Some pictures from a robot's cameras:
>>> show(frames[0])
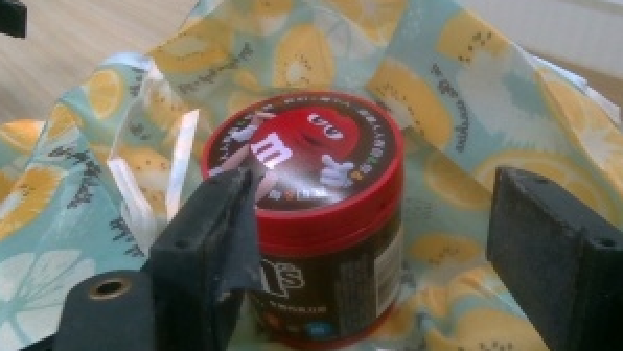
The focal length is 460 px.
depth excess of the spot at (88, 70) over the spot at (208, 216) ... 288 mm
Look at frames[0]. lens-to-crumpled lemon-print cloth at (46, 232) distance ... 142 mm
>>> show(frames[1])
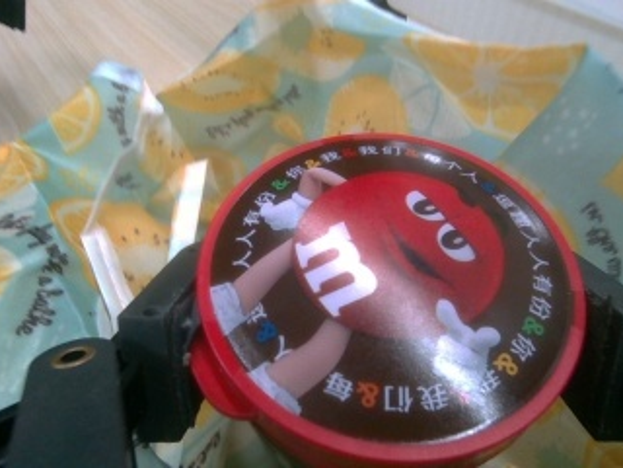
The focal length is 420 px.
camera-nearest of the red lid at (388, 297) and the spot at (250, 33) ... the red lid at (388, 297)
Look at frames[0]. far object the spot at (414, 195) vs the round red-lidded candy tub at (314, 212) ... the spot at (414, 195)
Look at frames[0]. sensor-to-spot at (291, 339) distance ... 163 mm
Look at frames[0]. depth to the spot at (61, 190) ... 154 mm
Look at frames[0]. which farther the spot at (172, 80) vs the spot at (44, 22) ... the spot at (44, 22)
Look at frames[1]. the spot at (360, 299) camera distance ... 71 mm
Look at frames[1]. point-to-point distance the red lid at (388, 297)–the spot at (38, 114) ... 282 mm
